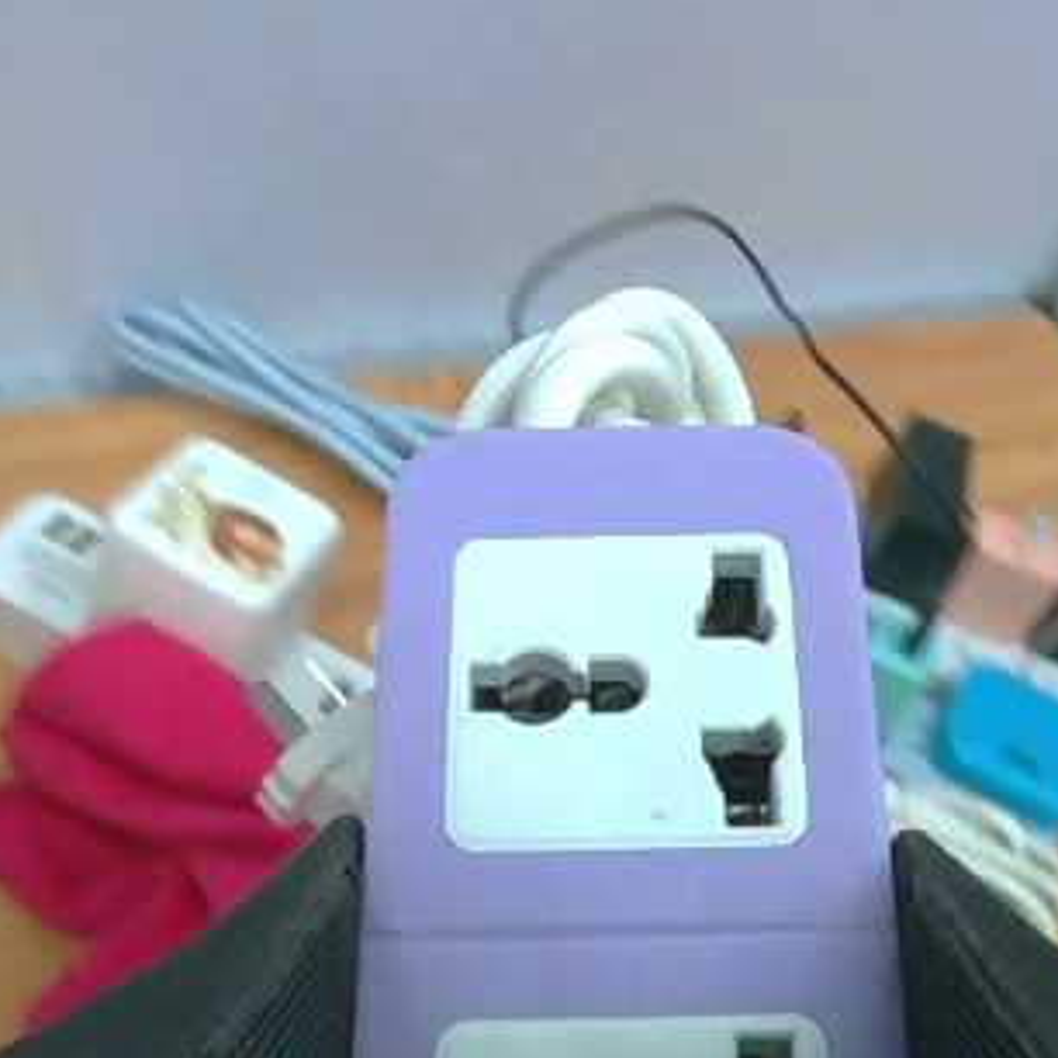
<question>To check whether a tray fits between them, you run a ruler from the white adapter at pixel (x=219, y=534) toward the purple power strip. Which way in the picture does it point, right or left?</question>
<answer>right</answer>
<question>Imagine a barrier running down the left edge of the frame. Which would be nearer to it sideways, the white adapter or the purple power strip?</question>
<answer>the white adapter</answer>
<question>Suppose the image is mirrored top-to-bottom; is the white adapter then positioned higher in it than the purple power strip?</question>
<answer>no</answer>
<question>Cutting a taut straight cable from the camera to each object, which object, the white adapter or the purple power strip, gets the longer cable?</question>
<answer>the white adapter</answer>
